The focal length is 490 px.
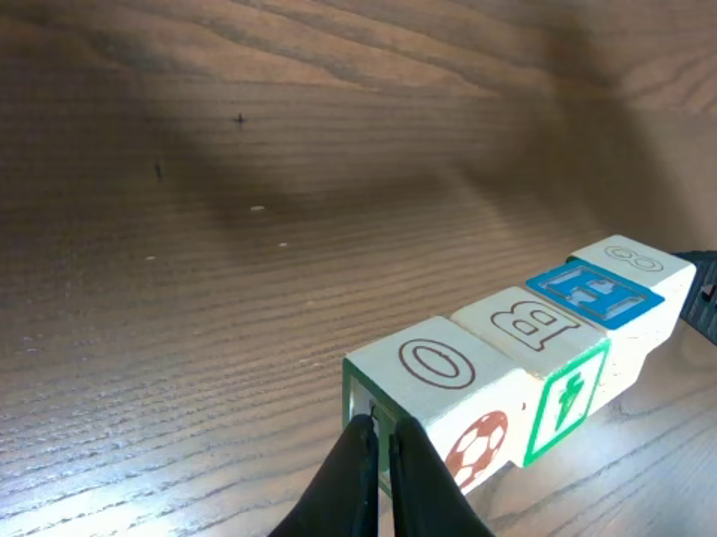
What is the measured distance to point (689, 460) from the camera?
1.243ft

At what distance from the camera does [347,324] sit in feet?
0.70

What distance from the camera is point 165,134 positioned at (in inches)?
7.08

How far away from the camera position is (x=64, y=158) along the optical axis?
16.3cm

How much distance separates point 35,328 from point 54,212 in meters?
0.04

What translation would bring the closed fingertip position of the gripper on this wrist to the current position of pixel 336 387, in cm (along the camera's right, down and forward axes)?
(-1.4, 1.7, 11.5)

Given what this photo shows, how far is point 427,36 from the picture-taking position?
25.3 centimetres

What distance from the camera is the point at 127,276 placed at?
0.17 m

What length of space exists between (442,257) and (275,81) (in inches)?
4.53

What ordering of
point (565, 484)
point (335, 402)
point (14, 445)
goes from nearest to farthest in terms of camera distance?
point (14, 445)
point (335, 402)
point (565, 484)

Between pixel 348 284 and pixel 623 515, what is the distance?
270 millimetres

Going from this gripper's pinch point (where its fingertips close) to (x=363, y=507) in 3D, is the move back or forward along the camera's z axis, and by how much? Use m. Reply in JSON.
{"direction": "back", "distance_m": 0.032}

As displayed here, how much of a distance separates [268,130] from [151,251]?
6.7cm

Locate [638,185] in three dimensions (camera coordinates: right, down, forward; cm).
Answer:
(21.6, -6.4, 36.1)

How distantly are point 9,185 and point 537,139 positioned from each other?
26.7 cm

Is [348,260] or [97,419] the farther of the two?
[348,260]

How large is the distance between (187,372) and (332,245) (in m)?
0.08

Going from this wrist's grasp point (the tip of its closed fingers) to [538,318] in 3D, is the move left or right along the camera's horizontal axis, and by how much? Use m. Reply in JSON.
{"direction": "right", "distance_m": 0.042}

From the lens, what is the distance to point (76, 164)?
0.16 metres

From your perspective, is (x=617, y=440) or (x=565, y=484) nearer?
(x=565, y=484)

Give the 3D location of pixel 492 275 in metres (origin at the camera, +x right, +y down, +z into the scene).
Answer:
(0.075, 0.004, 0.267)

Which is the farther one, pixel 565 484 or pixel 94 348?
pixel 565 484

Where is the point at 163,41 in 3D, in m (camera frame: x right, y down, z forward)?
(-0.071, -0.084, 0.182)

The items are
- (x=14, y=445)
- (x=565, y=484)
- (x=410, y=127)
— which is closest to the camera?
(x=14, y=445)

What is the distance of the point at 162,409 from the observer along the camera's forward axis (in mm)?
173

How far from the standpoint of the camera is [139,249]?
17.3cm

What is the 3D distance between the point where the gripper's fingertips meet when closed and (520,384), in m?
0.03
